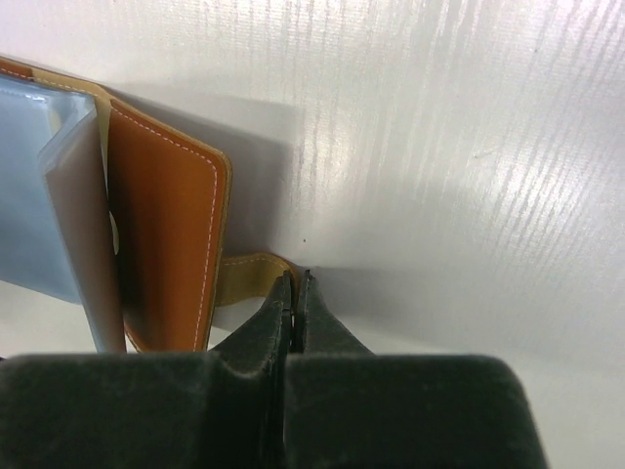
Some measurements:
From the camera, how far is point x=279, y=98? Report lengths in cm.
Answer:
About 12.2 centimetres from the camera.
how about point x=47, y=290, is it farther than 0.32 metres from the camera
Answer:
Nope.
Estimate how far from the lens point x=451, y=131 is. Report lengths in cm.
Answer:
Maybe 11.2 centimetres.
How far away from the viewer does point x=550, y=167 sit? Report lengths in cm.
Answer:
It's about 10.9 centimetres away.
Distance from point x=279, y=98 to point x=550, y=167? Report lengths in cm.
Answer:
The distance is about 8.3 centimetres.
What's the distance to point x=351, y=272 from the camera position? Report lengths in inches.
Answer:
Looks like 5.6 inches.
